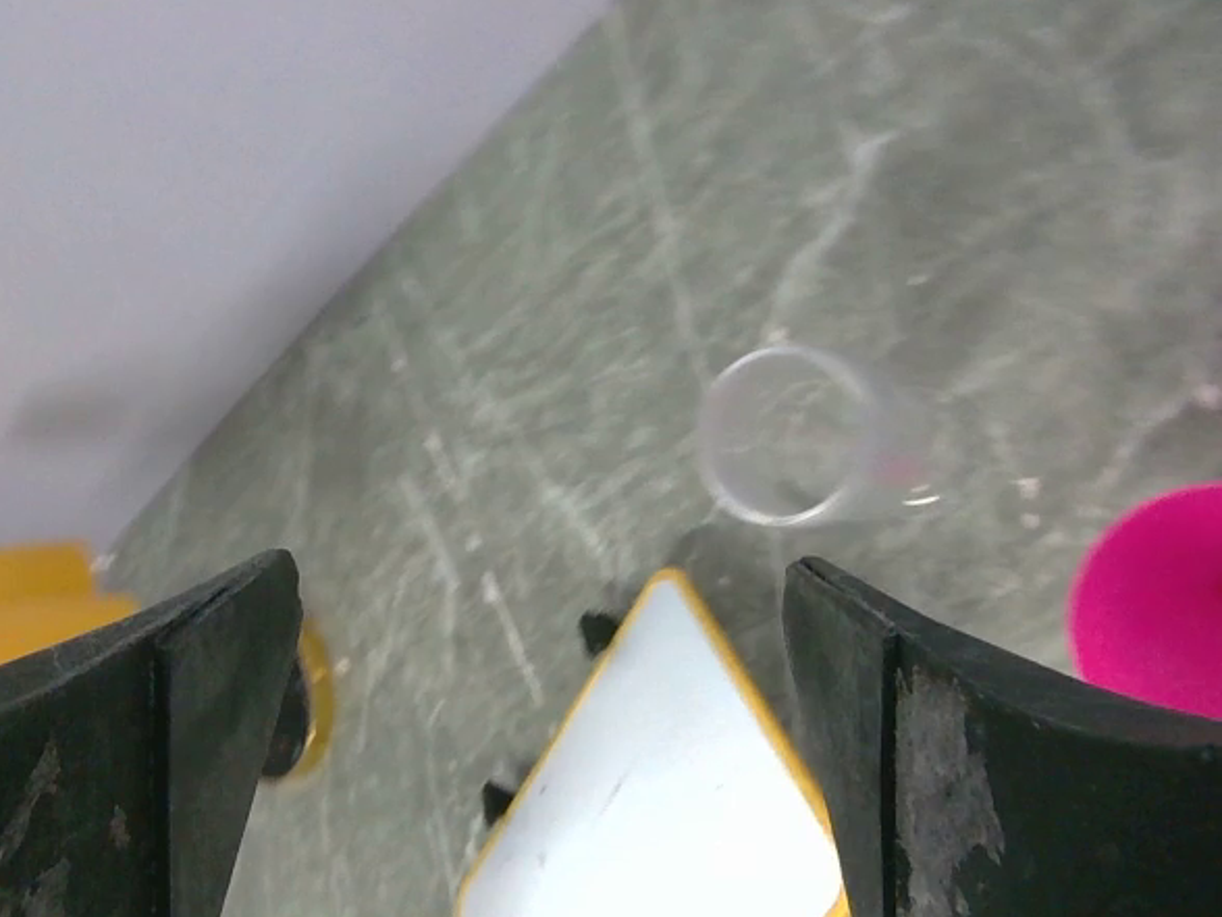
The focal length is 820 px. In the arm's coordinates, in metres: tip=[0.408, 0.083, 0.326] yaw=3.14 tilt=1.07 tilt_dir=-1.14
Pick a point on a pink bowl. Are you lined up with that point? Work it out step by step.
Pink bowl: pixel (1146, 599)
Going straight down, the gripper lands at: (959, 526)
Gap right in the image ≈ 0.080 m
Gap up in the image ≈ -0.018 m
Image right, in the arm's axes = (cos(yaw), sin(yaw)) = (cos(3.14), sin(3.14)) = (-1.000, 0.002)
Image up, in the arm's axes = (-sin(yaw), cos(yaw)) = (-0.002, -1.000)
Move = gap right · image right + gap up · image up = 0.080 · (-1.000, 0.002) + (-0.018) · (-0.002, -1.000) = (-0.080, 0.018) m
Goal = tip + move = (0.408, 0.083) + (-0.080, 0.018) = (0.328, 0.101) m
Length of the move = √((-0.080)² + 0.018²) = 0.082 m
Lined up (within 0.02 m)? 0.082 ≥ 0.02, so no
